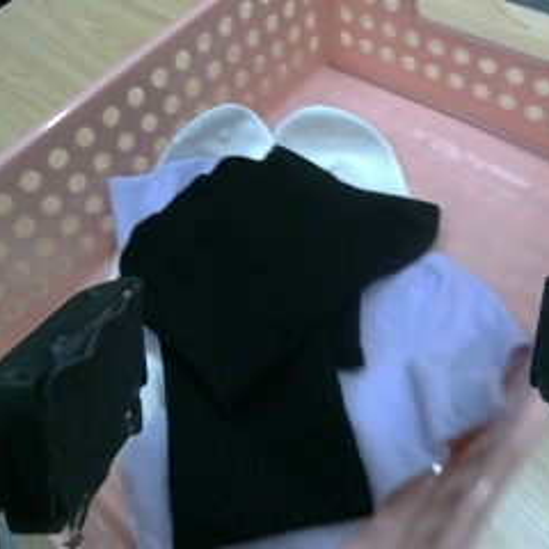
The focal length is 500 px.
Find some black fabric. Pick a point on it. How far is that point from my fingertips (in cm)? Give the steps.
Where the fingertips would meet: pixel (333, 303), depth ≈ 11.2 cm
Black fabric: pixel (257, 257), depth ≈ 20.9 cm
Ahead = object depth - fingertip depth = 20.9 - 11.2 = 9.7 cm
Right of the fingertips ≈ -2.4 cm
Down from the fingertips ≈ -1.3 cm
Total distance = sqrt(ahead^2 + right^2 + down^2) = sqrt(9.7^2 + (-2.4)^2 + (-1.3)^2) = 10.1 cm
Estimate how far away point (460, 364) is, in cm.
19.8
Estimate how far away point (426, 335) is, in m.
0.211
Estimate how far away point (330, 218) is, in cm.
22.2
